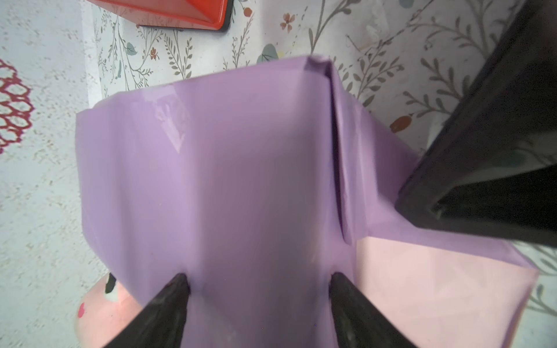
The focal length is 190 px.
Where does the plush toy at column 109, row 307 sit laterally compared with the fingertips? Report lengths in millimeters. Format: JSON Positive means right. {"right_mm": -177}
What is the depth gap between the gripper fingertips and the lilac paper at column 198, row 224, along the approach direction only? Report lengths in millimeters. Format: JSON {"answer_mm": 7}
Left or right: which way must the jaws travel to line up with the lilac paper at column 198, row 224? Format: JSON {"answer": "left"}
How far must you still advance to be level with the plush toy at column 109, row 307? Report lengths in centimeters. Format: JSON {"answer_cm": 7.8}
